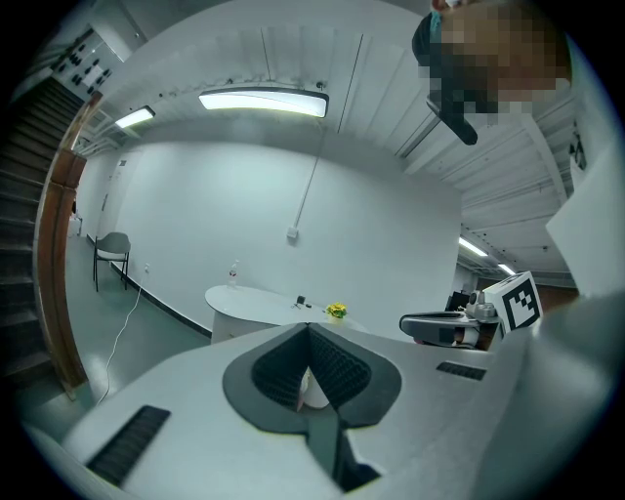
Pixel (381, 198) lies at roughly 1.40 m from the camera.
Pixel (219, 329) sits 0.79 m from the camera.
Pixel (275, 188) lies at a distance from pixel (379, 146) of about 1.31 m.
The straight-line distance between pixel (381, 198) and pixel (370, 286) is 0.91 m.
